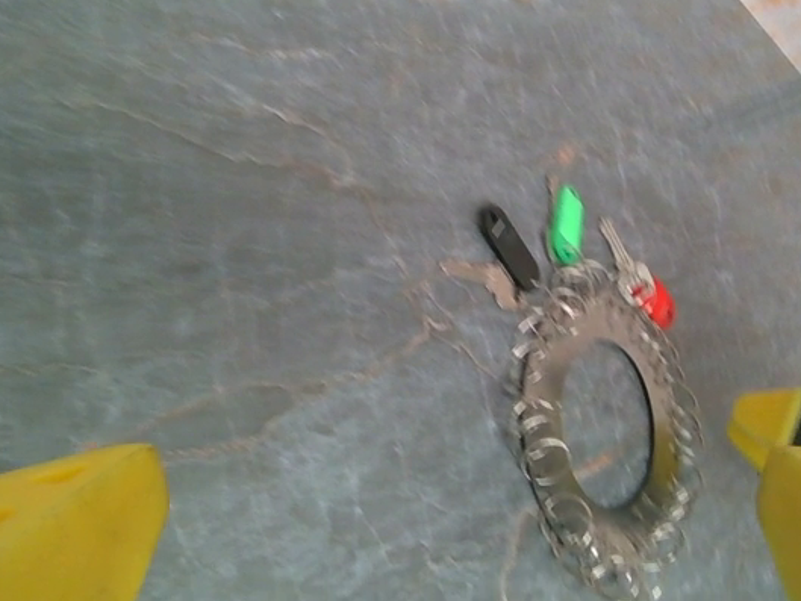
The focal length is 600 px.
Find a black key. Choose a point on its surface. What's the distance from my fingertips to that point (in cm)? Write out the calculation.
Where the fingertips would meet: pixel (460, 473), depth ~ 9.4 cm
Black key: pixel (509, 247), depth ~ 28.7 cm
Ahead = object depth - fingertip depth = 28.7 - 9.4 = 19.3 cm
Right of the fingertips ~ 2.6 cm
Down from the fingertips ~ -3.7 cm
Total distance = sqrt(ahead**2 + right**2 + down**2) = sqrt(19.3**2 + 2.6**2 + (-3.7)**2) = 19.8 cm
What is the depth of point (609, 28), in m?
0.426
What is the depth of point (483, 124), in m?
0.301
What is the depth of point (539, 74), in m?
0.348
